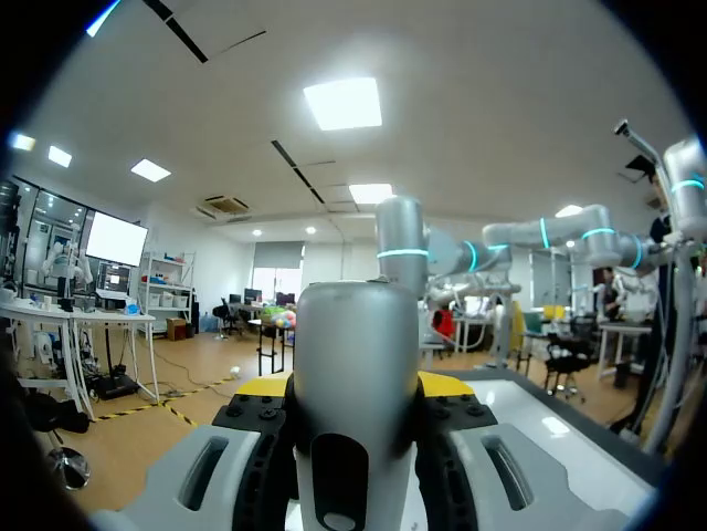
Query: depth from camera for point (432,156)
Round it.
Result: 8 feet
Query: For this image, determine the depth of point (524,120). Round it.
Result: 5 feet
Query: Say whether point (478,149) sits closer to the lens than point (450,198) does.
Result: yep
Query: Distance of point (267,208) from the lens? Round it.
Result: 13 feet
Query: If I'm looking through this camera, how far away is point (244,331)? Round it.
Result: 16 feet
